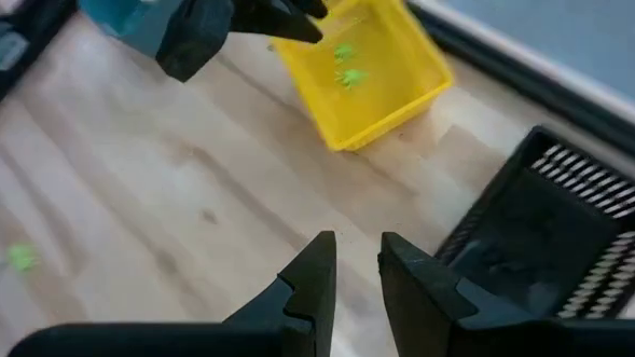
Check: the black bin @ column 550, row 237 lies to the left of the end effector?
no
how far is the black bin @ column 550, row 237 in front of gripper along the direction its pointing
roughly 15.8 cm
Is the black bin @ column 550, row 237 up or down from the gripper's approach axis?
down
